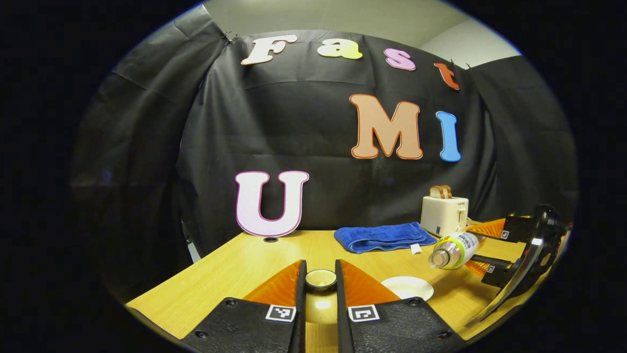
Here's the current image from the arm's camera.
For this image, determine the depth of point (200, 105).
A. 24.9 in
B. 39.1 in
A
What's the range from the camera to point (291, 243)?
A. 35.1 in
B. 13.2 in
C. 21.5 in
C
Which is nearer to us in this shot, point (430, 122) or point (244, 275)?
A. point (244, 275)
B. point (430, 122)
A
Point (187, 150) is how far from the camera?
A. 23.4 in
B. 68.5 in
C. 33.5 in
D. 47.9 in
A
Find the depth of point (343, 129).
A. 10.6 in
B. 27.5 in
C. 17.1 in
B
